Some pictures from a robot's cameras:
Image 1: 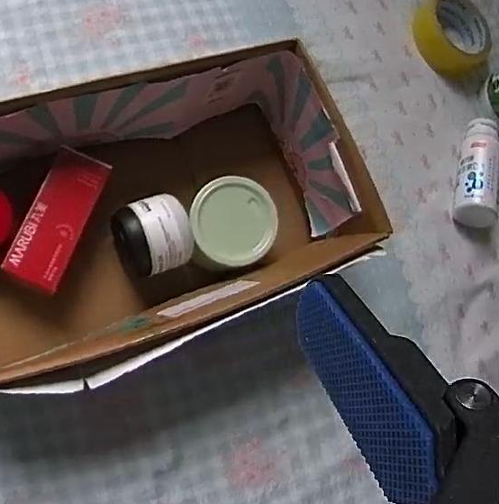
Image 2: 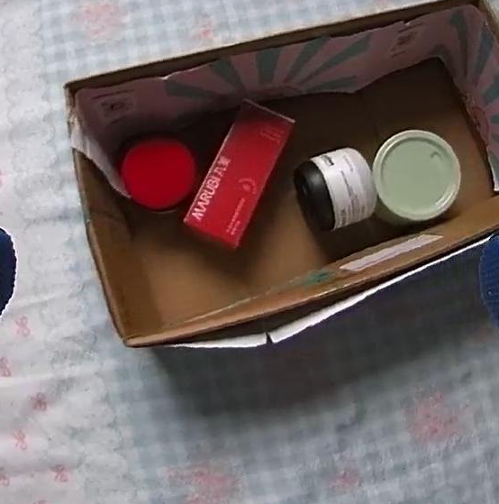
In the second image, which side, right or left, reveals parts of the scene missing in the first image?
left
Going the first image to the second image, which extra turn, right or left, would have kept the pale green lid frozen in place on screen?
right
